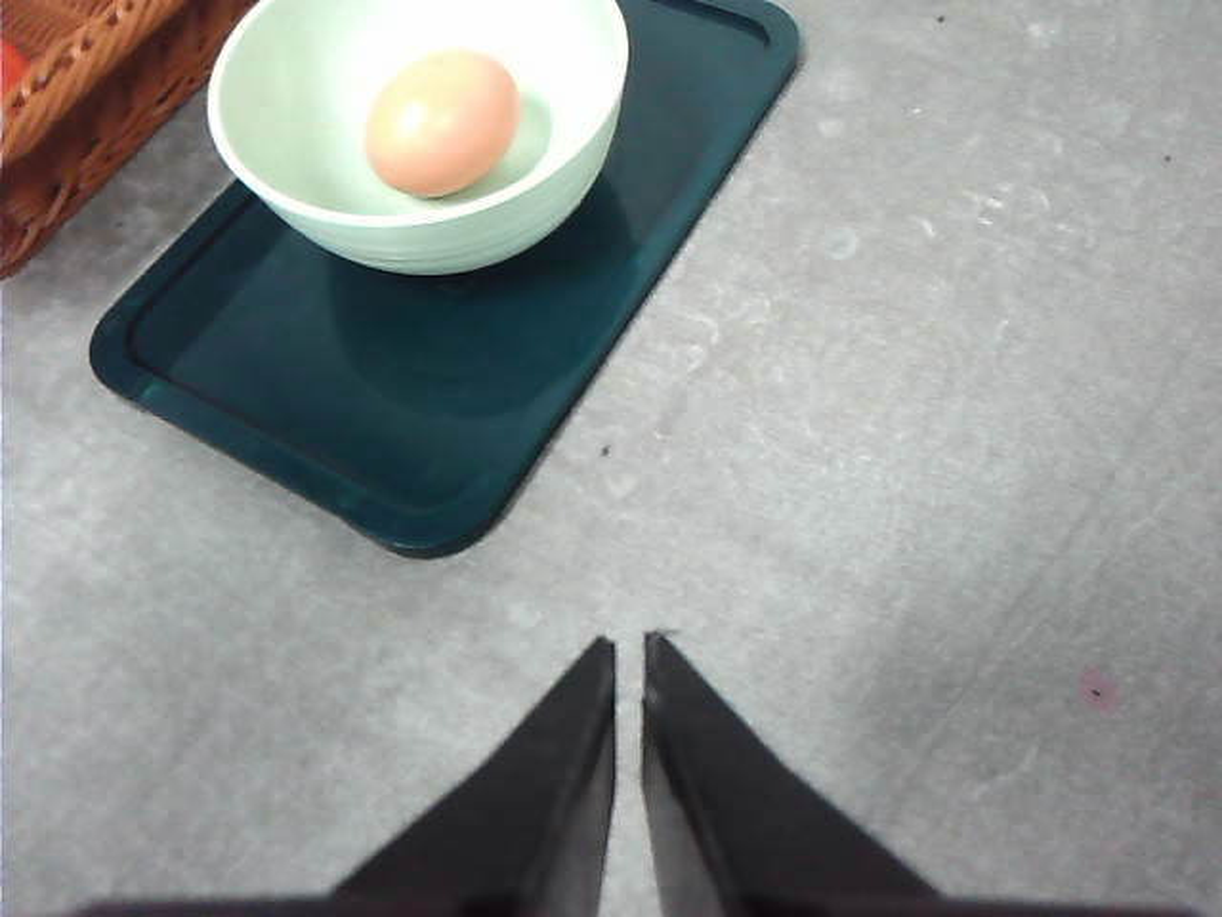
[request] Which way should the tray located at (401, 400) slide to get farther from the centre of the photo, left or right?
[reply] Left
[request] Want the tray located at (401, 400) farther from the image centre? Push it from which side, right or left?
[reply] Right
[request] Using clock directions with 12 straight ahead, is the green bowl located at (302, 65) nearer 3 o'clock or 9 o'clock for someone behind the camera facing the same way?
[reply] 9 o'clock
